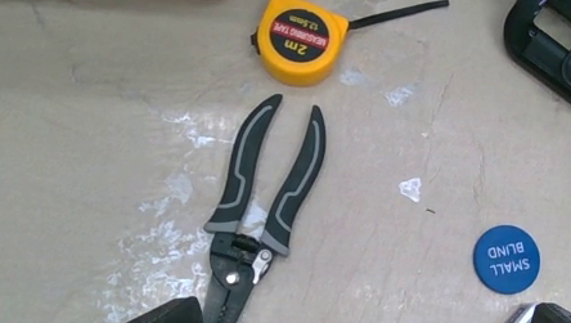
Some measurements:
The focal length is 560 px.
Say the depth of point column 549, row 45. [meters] Around 0.391 meters.
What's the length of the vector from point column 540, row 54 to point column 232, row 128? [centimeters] roughly 23.0 centimeters
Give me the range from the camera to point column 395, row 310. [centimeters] 35.9 centimeters or so.
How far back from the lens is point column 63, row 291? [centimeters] The camera is 36.6 centimeters from point column 63, row 291.
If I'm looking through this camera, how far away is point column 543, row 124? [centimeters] The depth is 39.8 centimeters.
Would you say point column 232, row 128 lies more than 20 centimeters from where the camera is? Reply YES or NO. YES
